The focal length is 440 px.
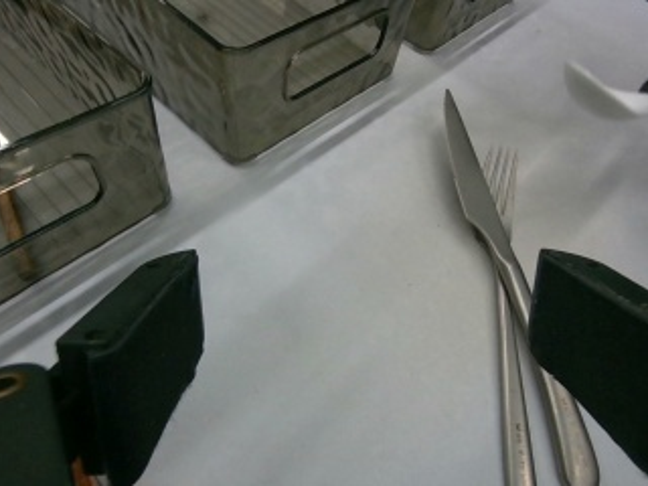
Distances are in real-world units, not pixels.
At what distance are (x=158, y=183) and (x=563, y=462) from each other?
0.746 ft

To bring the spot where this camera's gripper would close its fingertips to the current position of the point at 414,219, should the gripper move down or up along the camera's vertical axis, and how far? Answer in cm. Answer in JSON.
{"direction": "up", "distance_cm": 2.1}

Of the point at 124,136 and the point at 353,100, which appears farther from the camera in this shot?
the point at 353,100

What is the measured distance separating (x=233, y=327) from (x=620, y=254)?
0.756ft

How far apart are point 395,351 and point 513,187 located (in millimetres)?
138

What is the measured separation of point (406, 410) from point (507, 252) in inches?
3.97

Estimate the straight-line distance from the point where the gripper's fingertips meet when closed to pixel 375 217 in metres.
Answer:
0.14

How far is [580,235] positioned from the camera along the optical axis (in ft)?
0.87

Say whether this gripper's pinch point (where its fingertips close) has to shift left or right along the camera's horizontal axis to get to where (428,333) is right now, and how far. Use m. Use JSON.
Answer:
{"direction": "right", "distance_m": 0.040}

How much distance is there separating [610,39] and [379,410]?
405 millimetres

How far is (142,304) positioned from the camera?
0.244 feet

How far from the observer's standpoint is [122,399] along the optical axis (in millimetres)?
66

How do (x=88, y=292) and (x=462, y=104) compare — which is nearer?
(x=88, y=292)

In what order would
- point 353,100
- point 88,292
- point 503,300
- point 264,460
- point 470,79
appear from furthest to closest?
point 470,79
point 353,100
point 503,300
point 88,292
point 264,460

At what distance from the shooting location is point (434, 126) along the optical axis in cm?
30.0

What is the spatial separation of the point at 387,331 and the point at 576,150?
20.4 centimetres

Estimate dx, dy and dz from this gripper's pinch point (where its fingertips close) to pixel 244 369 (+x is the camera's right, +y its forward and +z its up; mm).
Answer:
(-47, 84, -49)

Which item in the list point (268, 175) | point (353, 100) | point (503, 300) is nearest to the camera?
point (503, 300)

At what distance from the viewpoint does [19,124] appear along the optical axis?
0.25m

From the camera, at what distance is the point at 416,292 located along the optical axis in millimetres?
229

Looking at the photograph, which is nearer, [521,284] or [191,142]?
[521,284]

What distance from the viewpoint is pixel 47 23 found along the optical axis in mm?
228

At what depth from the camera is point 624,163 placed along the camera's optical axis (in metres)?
0.31

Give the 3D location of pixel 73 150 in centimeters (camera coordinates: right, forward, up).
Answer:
(-9.5, 16.8, 3.5)

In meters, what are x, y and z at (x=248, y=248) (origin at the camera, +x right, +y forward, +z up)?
(-0.040, 0.231, -0.003)

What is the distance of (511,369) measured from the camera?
0.691 feet

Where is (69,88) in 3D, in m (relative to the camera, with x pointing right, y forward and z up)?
(-0.152, 0.264, 0.093)
